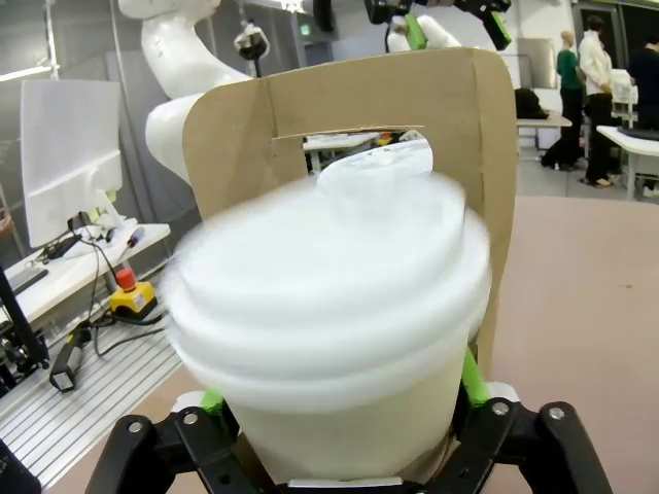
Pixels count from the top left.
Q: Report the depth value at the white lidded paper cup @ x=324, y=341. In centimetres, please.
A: 6.3 centimetres
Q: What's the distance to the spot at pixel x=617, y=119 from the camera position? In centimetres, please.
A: 327.7 centimetres
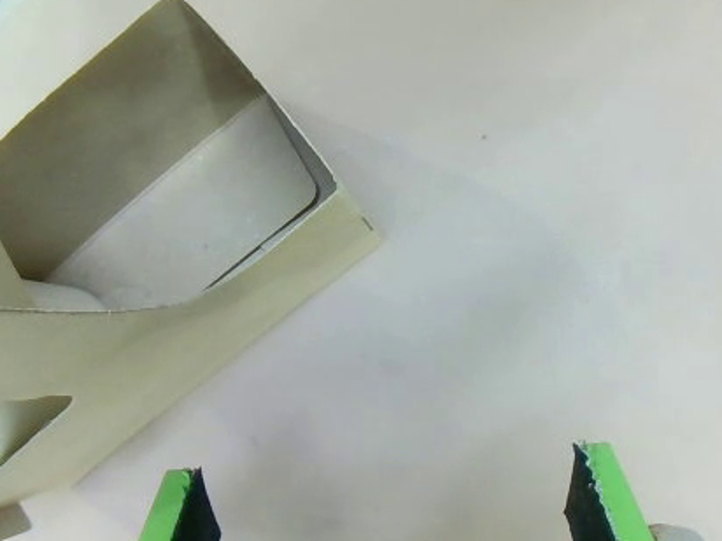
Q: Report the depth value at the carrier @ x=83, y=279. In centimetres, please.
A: 26.6 centimetres
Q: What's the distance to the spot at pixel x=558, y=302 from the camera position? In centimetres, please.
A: 23.3 centimetres
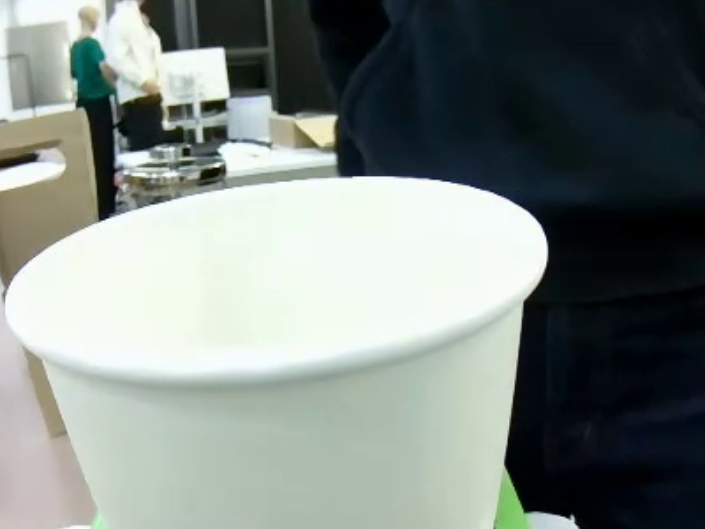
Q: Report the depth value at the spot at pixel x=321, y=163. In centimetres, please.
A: 163.8 centimetres
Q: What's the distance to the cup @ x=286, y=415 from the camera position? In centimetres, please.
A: 6.6 centimetres
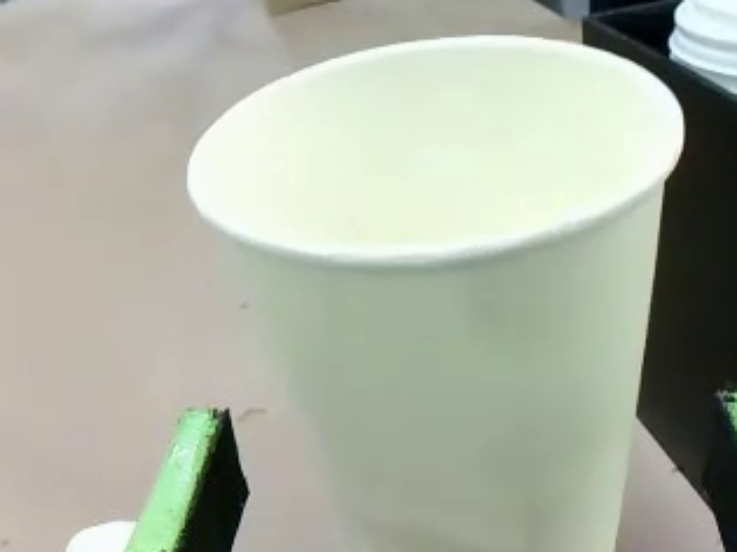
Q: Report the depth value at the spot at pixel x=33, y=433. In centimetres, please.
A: 34.7 centimetres
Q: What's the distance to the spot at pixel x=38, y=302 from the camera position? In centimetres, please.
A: 43.3 centimetres
